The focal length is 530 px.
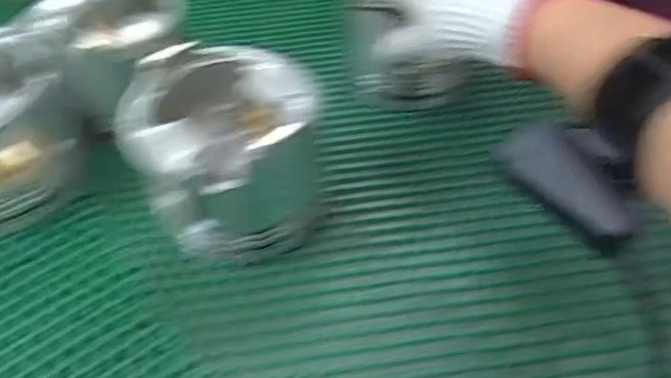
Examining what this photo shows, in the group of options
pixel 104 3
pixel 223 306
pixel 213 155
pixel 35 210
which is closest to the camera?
pixel 213 155

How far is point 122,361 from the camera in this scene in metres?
0.31

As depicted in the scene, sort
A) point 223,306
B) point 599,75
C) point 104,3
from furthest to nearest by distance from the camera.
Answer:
1. point 104,3
2. point 223,306
3. point 599,75

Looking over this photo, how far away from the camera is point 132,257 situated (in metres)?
0.35

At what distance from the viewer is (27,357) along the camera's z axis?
0.31m

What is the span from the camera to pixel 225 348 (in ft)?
1.02

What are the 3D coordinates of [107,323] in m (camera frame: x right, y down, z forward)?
(-0.139, 0.082, 0.324)

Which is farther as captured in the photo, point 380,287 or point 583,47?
point 380,287

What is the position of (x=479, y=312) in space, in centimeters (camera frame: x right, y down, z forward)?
(8.5, 7.3, 31.4)

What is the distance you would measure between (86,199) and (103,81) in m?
0.09

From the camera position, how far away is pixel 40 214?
367mm

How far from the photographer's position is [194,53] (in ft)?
1.14

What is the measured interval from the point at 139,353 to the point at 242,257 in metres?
0.09

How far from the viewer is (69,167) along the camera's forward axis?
374mm

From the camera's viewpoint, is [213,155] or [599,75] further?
[213,155]

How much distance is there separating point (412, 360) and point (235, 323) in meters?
0.11

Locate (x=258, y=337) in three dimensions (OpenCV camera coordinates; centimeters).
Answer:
(-4.6, 8.8, 31.7)

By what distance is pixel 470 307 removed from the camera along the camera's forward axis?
12.45 inches

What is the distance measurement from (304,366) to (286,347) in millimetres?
17

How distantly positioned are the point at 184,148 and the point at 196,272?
92 mm

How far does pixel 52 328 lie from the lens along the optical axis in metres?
0.32

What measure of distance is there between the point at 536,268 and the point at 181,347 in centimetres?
21.5
